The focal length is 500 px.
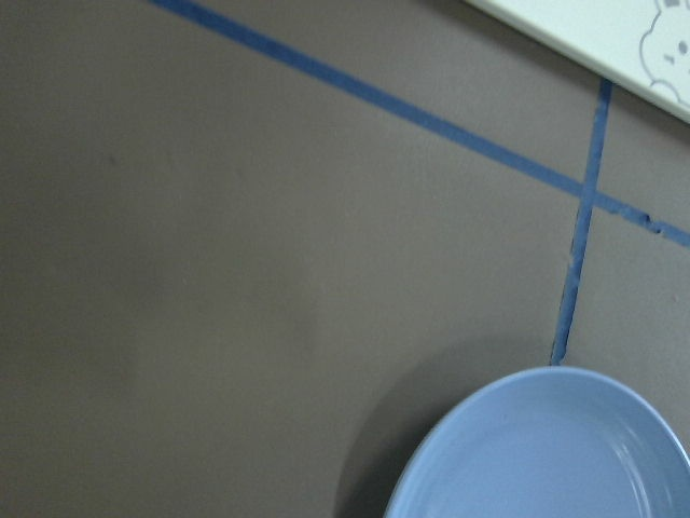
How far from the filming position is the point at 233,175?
0.790 feet

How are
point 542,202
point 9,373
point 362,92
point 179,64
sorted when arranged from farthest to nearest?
point 542,202
point 362,92
point 179,64
point 9,373

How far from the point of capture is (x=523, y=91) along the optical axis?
0.300 m

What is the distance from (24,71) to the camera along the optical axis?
218mm

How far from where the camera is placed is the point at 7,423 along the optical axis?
201 mm

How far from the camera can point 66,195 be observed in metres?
0.218

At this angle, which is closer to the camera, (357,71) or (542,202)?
(357,71)

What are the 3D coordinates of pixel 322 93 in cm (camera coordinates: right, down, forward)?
(-1.2, -8.7, 26.0)

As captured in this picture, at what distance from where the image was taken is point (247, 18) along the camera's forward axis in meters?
0.252

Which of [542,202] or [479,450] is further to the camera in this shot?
[542,202]

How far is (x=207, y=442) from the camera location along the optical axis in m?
0.223

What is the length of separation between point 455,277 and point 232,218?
0.122 meters

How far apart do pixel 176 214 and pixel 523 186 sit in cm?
19.3

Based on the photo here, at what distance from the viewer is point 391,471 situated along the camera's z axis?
24.6cm

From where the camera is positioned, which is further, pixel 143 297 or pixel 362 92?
pixel 362 92

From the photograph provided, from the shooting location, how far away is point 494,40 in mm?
297

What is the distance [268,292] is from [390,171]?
9.2 centimetres

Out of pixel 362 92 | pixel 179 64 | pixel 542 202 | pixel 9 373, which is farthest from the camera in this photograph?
pixel 542 202

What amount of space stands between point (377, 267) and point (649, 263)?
185 mm

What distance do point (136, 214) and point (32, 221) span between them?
0.041 meters

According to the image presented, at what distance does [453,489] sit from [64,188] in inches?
9.09

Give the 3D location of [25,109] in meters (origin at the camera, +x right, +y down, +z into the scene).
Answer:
(-0.139, -0.066, 0.216)

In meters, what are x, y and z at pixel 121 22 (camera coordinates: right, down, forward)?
(-0.104, -0.112, 0.233)
